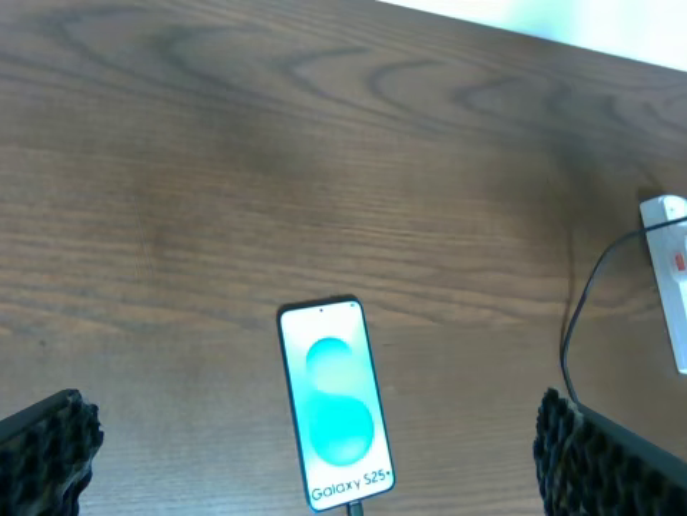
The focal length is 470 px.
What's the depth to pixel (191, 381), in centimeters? 34.6 centimeters
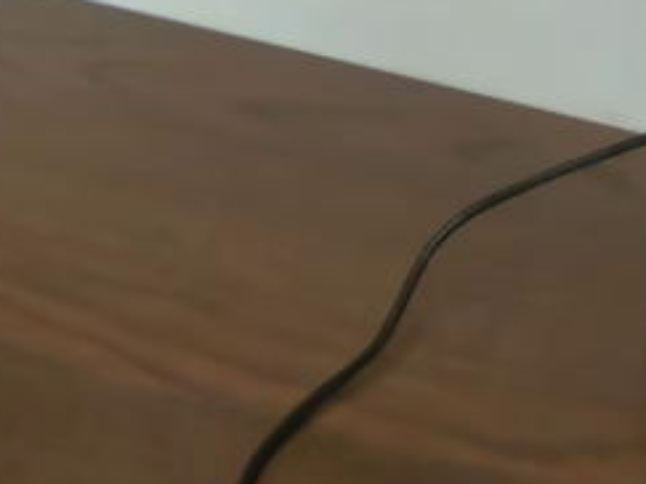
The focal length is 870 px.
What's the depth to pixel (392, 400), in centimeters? 34.6 centimeters
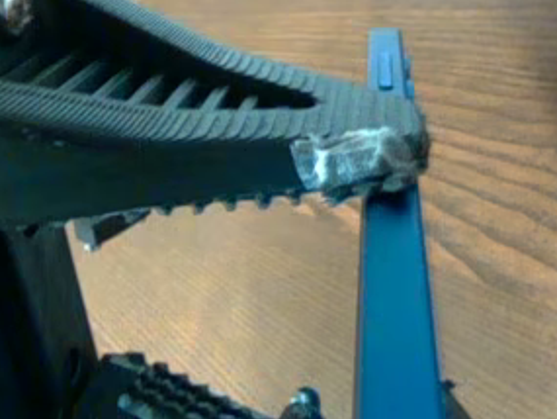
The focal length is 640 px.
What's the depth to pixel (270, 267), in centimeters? 43.3 centimeters
